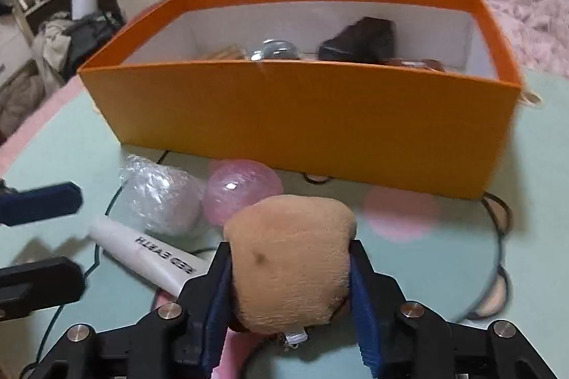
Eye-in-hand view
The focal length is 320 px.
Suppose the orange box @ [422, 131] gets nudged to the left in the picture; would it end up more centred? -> Yes
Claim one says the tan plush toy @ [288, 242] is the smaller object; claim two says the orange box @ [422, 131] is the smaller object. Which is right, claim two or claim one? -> Claim one
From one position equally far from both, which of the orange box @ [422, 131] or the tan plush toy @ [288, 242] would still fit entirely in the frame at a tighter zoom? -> The tan plush toy
